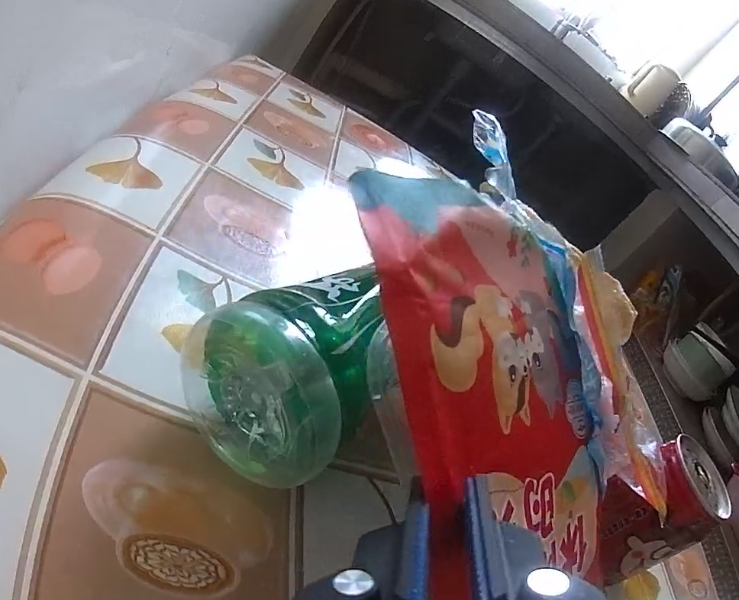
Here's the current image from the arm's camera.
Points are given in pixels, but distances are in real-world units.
The direct distance between point (199,236) and point (288,337) works out to 14.1 cm.
The direct distance between point (209,238) and point (111,179) works out to 7.7 cm.
The direct distance between point (107,49) and point (337,109) works out to 35.9 cm.
Of the pair point (111,179) and point (634,327), the one farther out is point (634,327).
The range from the camera to point (209,238) is 26.8 cm.
Out of point (107,49) and point (337,109), closest to the camera is point (107,49).
